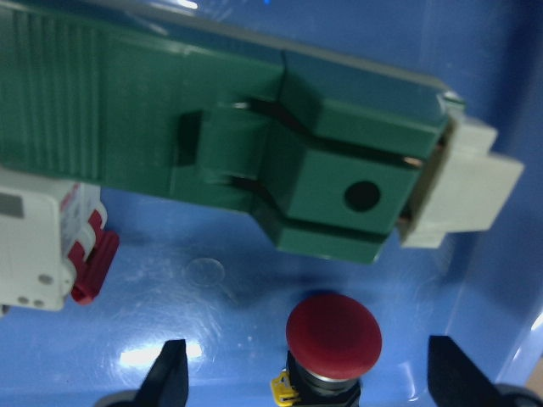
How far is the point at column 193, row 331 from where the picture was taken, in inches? around 6.9 inches
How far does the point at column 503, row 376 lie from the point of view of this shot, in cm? around 16.3 centimetres
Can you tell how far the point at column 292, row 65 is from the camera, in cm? around 7.7 centimetres
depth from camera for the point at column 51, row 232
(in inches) around 3.7 inches
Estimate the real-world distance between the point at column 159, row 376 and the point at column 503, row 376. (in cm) around 14.0 centimetres
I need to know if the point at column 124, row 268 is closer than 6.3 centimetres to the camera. no
